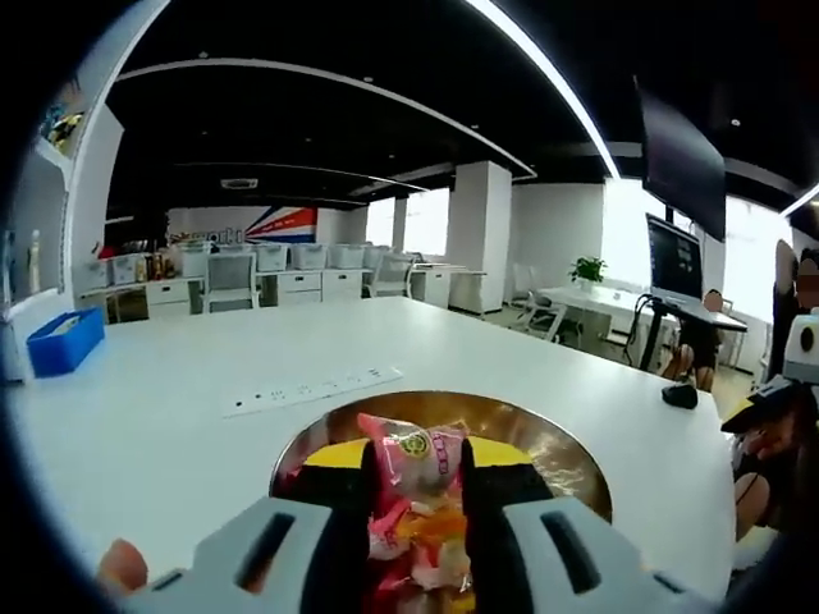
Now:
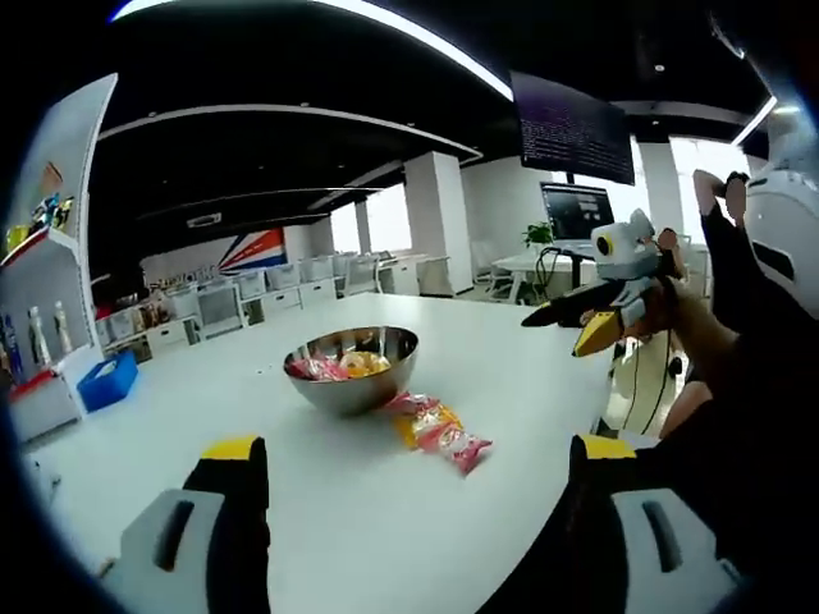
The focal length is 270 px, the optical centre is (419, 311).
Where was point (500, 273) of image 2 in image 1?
[543, 302]
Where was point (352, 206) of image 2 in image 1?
[392, 201]
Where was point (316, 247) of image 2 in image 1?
[347, 235]
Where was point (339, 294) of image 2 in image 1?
[365, 290]
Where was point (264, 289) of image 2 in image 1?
[284, 266]
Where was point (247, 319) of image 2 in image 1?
[258, 294]
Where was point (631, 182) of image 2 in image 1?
[721, 238]
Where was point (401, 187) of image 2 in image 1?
[446, 191]
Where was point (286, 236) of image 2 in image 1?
[319, 217]
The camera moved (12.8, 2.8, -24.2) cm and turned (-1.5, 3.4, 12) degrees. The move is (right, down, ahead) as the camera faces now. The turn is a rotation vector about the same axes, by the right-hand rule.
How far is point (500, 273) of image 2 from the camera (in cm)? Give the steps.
Match in image 1: (543, 302)
Lens distortion: too large to triangulate
Depth by eye ≈ 266.1 cm
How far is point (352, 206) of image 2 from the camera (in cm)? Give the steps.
Match in image 1: (392, 201)
Lens distortion: too large to triangulate
Depth by eye ≈ 605.2 cm
